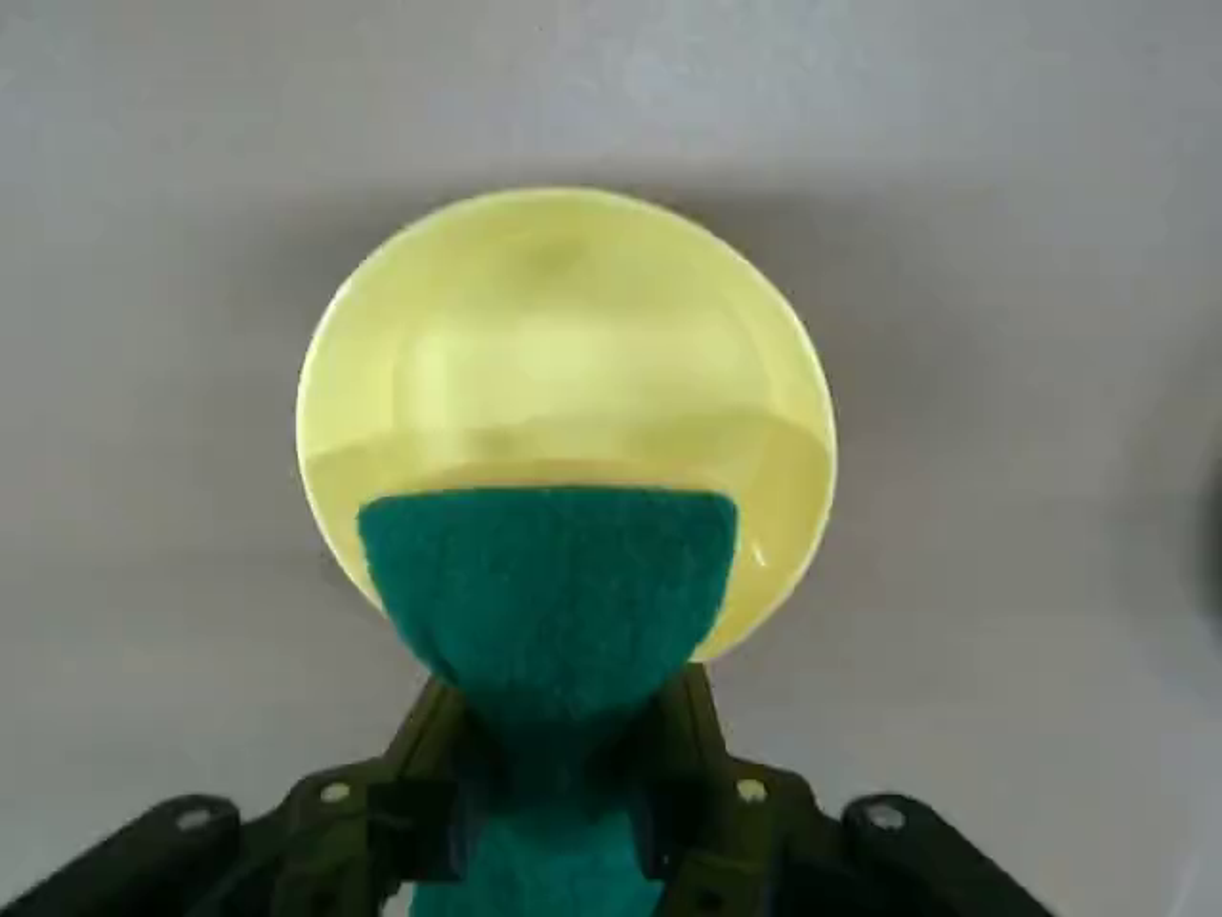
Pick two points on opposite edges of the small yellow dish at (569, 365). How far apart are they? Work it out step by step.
Real span ≈ 11.5 cm
Edges: (303, 368), (835, 454)
Apparent span = √((835 − 303)² + (454 − 368)²) = 539 px
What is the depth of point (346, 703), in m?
0.251
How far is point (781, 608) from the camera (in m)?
0.226
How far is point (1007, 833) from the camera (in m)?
0.256
